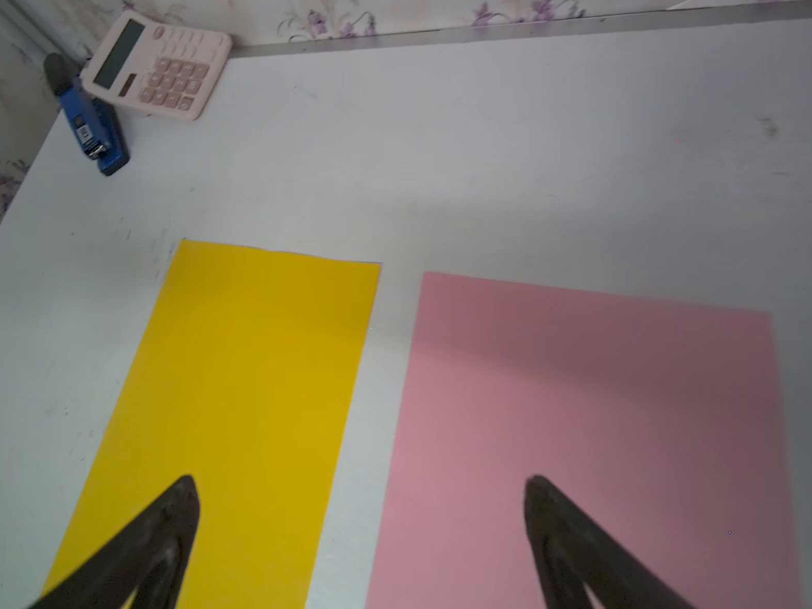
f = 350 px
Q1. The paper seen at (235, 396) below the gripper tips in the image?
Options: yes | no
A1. no

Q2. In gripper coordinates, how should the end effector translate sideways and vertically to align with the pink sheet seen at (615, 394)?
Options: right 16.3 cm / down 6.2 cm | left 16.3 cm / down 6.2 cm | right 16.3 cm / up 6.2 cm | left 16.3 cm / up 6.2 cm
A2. right 16.3 cm / down 6.2 cm

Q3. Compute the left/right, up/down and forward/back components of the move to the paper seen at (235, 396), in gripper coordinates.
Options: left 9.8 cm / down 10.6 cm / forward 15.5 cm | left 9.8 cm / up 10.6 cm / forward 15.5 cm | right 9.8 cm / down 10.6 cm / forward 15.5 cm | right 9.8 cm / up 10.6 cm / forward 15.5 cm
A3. left 9.8 cm / down 10.6 cm / forward 15.5 cm

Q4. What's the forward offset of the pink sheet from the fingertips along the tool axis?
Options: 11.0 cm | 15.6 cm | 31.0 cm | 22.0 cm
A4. 11.0 cm

